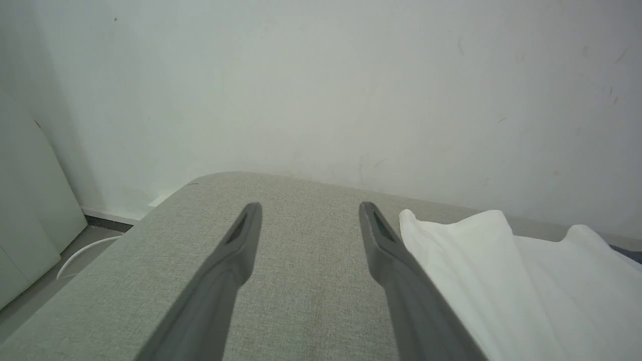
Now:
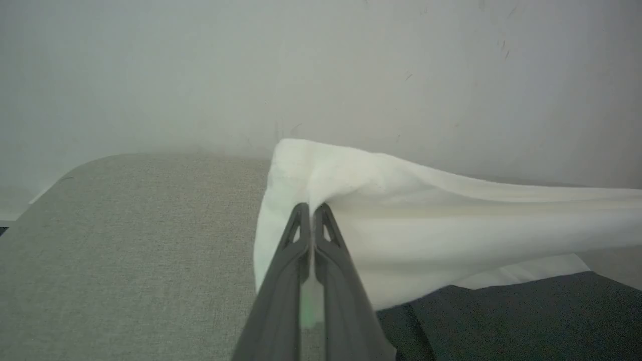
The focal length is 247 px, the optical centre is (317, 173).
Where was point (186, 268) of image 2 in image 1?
[291, 265]
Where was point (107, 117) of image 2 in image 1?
[222, 142]
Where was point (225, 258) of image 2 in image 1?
[324, 263]
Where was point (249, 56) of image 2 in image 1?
[345, 96]
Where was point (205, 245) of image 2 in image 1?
[306, 249]
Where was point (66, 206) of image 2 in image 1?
[194, 203]
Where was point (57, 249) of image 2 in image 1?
[188, 234]
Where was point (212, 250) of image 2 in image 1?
[312, 254]
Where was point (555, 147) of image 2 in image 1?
out of view
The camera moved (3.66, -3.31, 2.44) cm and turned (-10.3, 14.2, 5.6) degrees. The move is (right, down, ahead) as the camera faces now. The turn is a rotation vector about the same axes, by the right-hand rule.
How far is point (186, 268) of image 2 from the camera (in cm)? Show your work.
Match in image 1: (291, 265)
Lens distortion: small
Corrected for the turn = (291, 265) rotated by (10.3, -14.2, -5.6) degrees = (236, 226)
Shift in x = 236 - 186 = 50 px
Pixels from centre = 236 - 317 = -81 px
Depth = (focal length * move right - pixels from centre * move ahead) / shift = (247 * 3.66 - (-81) * 2.44) / 50 = (904.02 - (-197.64)) / 50 = 1101.66 / 50 = 22.0 cm
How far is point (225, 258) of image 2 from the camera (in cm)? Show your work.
Match in image 1: (324, 263)
Lens distortion: small
Corrected for the turn = (324, 263) rotated by (10.3, -14.2, -5.6) degrees = (269, 218)
Shift in x = 269 - 225 = 44 px
Pixels from centre = 269 - 317 = -48 px
Depth = (focal length * move right - pixels from centre * move ahead) / shift = (247 * 3.66 - (-48) * 2.44) / 44 = (904.02 - (-117.12)) / 44 = 1021.14 / 44 = 23.2 cm
